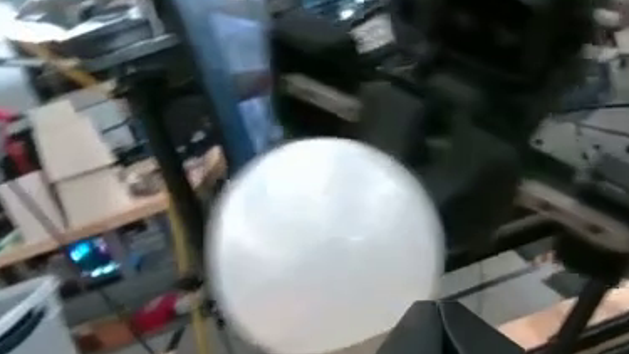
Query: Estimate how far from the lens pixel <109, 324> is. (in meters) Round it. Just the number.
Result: 2.47
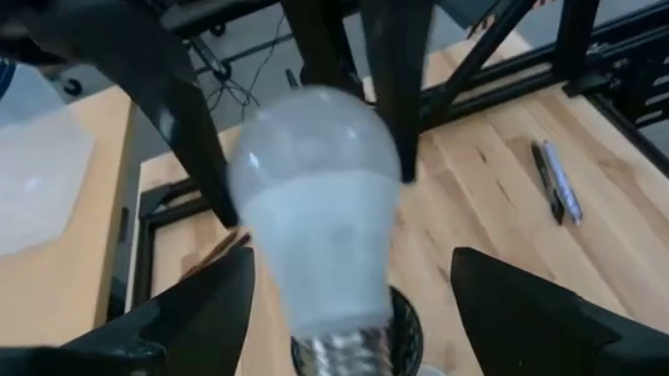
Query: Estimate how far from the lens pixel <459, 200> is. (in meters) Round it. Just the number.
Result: 0.57
